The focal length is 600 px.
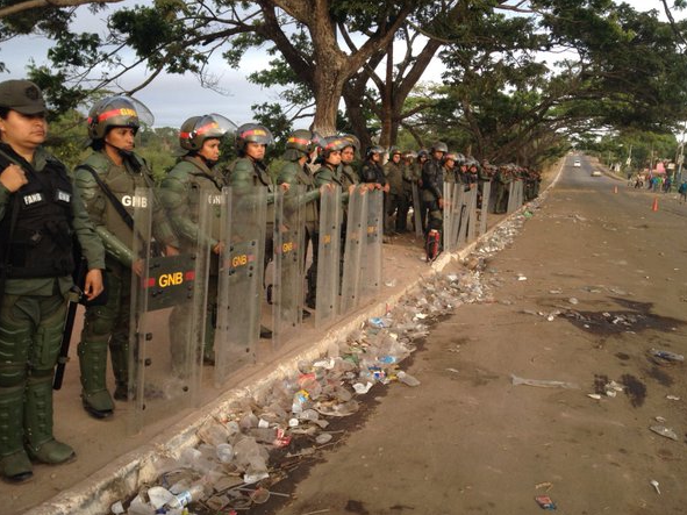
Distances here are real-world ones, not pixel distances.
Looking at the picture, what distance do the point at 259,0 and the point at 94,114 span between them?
29.9ft

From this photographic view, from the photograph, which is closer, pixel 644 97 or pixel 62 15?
pixel 62 15

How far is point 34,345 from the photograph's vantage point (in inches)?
111

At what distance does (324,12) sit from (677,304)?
6.88m

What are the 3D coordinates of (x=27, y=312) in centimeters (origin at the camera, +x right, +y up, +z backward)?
(-144, -25, -273)

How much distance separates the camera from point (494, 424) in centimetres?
391

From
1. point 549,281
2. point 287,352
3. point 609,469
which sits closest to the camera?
point 609,469

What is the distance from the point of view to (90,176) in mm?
3399

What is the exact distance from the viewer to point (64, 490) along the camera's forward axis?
2697 millimetres

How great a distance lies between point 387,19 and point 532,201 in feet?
70.8

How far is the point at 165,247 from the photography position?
336 centimetres

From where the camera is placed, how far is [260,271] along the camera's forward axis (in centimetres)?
434

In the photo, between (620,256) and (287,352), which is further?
(620,256)

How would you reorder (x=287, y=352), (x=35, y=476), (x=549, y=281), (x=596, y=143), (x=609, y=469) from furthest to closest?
(x=596, y=143) → (x=549, y=281) → (x=287, y=352) → (x=609, y=469) → (x=35, y=476)

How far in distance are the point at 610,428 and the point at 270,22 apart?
10.7 meters

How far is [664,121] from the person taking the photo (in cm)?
2324

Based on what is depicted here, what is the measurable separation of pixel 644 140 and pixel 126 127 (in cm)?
3751

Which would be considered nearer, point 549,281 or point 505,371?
point 505,371

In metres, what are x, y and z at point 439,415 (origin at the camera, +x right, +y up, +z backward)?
(0.65, -1.07, -4.05)

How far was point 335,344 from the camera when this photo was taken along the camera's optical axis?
208 inches

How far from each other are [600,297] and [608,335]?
1.94 meters

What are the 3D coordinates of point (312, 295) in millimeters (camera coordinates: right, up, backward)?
(-336, -411, -6401)

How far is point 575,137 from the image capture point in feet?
163
